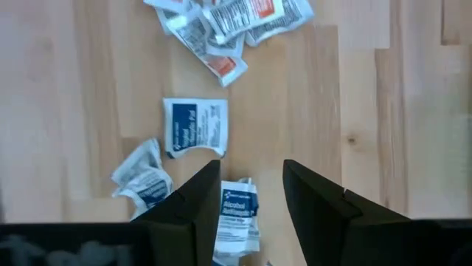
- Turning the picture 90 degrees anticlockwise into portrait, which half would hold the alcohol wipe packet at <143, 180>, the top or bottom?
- bottom
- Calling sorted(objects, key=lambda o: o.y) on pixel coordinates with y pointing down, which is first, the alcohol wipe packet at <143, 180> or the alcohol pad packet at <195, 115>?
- the alcohol pad packet
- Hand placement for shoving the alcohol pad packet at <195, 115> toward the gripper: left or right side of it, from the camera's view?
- left
